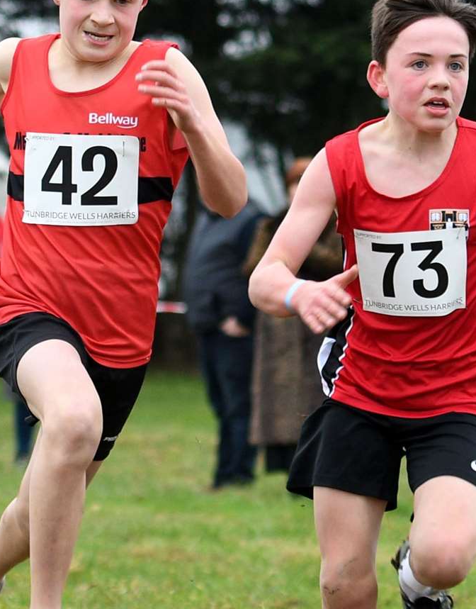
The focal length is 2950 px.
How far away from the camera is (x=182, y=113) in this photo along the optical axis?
8.46 metres

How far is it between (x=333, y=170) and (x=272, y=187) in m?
44.1

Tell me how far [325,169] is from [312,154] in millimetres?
43650

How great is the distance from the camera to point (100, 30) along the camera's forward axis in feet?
29.4

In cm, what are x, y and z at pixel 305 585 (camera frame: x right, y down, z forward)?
(35, 144, 1510)

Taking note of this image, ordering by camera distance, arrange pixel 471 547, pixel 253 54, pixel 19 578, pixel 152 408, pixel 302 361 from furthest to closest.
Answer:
1. pixel 253 54
2. pixel 152 408
3. pixel 302 361
4. pixel 19 578
5. pixel 471 547

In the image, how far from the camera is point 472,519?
822 cm

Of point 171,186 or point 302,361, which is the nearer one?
point 171,186

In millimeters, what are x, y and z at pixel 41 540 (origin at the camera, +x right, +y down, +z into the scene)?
(-576, 691, 8638)

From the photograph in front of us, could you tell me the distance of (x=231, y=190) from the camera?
8908mm

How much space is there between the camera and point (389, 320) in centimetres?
869

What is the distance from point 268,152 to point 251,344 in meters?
29.7

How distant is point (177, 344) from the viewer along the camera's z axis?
5019 cm

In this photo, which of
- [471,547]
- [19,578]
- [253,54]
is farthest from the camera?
[253,54]

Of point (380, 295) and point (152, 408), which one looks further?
point (152, 408)

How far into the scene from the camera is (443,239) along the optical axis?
8470mm

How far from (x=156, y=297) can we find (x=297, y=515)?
32.6 feet

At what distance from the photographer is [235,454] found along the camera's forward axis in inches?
875

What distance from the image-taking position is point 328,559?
8568mm

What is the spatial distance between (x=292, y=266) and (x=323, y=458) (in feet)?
2.76

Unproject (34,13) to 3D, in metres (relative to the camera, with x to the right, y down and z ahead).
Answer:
(-3.57, -5.09, 51.74)

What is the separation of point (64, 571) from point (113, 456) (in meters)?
18.0
